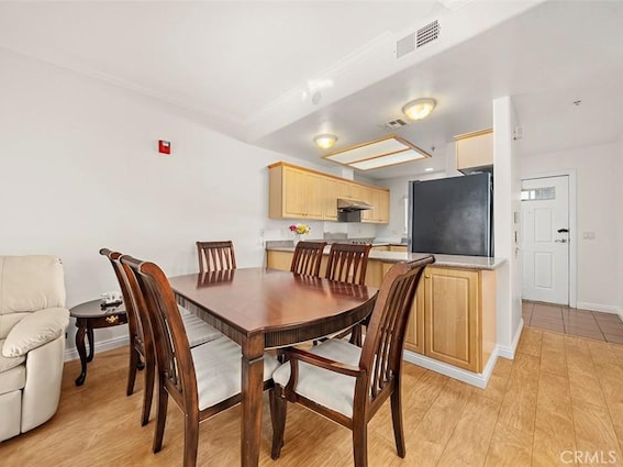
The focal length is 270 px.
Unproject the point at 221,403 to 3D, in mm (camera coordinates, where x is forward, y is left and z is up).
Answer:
(1164, 402, -754)

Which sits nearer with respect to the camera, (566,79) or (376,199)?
(566,79)

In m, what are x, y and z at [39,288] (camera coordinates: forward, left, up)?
(1.88, 2.02, -0.41)

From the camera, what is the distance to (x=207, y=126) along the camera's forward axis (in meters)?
3.27

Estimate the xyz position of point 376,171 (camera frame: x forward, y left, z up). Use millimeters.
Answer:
(5859, -1386, 1336)

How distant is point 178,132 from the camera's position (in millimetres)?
3013

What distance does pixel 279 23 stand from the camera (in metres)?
1.98

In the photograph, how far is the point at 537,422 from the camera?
1676mm

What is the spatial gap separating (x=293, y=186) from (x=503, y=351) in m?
3.09

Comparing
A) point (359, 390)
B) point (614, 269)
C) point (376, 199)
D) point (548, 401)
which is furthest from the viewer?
point (376, 199)

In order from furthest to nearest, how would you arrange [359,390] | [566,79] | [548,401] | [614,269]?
[614,269], [566,79], [548,401], [359,390]

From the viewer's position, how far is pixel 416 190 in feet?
9.97

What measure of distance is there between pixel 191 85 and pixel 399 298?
2.92m

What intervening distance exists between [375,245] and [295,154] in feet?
7.11

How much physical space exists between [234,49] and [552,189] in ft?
16.5

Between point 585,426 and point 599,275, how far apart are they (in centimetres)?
353

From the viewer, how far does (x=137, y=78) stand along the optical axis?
259 cm

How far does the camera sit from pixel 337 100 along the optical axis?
101 inches

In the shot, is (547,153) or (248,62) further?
(547,153)

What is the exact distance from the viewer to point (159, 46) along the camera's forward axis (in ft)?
7.19

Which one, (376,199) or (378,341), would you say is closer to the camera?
(378,341)

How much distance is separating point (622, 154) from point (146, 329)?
5.57m

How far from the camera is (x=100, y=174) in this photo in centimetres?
247
